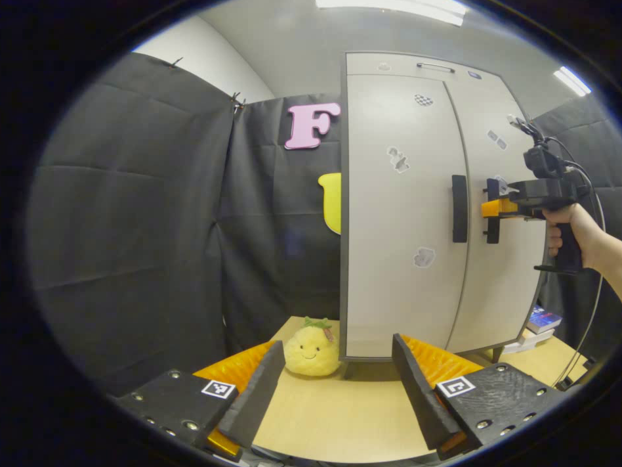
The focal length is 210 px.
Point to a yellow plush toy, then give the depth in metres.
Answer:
(311, 348), 0.511 metres

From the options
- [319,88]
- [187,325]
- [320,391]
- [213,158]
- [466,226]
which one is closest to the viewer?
[466,226]

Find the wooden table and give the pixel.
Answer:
(338,417)

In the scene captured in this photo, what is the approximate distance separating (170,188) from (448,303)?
1.050 meters

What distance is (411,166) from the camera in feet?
1.234

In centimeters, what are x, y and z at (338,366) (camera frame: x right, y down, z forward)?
(6.8, 44.9, 50.6)

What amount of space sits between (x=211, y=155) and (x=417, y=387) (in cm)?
113.1

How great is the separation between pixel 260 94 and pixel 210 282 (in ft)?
6.298

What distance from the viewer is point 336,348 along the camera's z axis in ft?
1.693

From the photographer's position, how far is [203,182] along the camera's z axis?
34.31 inches

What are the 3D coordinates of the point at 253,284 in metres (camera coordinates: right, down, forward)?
(-0.283, 0.278, 0.966)

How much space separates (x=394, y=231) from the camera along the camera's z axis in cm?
39.5

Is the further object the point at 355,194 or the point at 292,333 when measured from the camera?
the point at 292,333

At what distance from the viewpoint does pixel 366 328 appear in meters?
0.425

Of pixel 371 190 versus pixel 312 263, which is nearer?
pixel 371 190

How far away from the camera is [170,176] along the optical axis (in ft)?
2.364

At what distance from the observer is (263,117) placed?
95.7cm

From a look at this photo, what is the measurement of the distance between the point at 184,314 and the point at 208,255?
1.085ft

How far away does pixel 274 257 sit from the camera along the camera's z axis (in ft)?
3.121
